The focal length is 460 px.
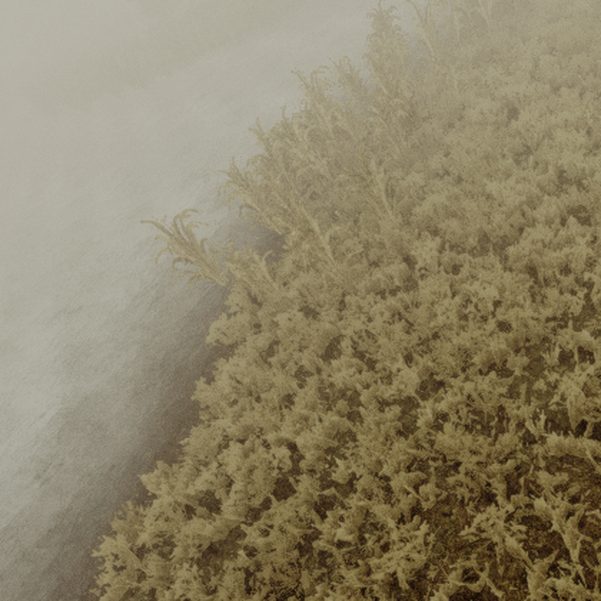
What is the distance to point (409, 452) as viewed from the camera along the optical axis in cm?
542

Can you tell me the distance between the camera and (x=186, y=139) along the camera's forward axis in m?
16.9

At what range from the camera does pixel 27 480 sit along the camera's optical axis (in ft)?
30.2

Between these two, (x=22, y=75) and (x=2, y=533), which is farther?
(x=22, y=75)

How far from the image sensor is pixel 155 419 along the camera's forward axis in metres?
8.32

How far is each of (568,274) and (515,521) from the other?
3141mm

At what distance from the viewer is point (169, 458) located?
758 cm

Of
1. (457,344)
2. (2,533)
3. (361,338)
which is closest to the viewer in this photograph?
(457,344)

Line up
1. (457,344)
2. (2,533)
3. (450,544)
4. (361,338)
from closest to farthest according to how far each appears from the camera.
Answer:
(450,544) < (457,344) < (361,338) < (2,533)

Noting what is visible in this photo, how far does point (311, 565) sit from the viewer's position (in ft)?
17.8

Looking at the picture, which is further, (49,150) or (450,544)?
(49,150)

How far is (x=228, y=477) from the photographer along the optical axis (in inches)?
266

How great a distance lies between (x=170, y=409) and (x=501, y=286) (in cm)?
571

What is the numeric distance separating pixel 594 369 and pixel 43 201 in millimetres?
21832

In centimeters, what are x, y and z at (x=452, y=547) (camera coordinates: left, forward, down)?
(-157, 474, 247)

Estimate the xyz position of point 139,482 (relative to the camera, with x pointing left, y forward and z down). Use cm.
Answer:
(234, 761, 269)

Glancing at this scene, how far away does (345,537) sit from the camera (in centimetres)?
514

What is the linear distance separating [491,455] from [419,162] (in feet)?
17.4

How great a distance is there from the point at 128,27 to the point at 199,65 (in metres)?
22.9

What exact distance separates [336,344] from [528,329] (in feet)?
9.36

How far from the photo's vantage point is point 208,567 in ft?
19.8

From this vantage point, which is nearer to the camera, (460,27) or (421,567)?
(421,567)
